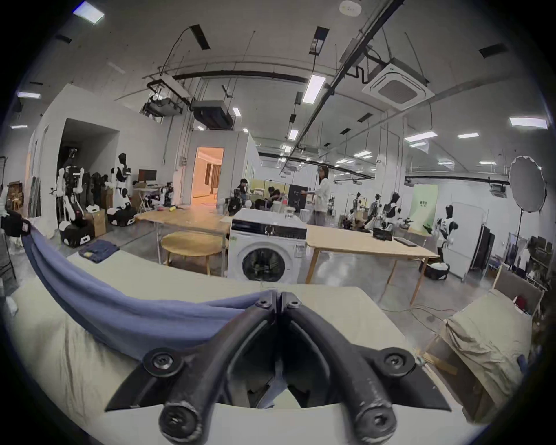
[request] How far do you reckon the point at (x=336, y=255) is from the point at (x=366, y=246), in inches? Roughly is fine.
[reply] 77 in
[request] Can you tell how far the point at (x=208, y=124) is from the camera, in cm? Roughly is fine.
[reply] 483 cm
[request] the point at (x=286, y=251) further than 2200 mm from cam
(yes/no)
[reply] No
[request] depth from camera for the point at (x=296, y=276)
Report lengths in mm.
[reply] 1320 mm
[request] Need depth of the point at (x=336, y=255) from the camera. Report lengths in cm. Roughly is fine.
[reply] 325 cm
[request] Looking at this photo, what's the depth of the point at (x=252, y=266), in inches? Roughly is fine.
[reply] 52 in
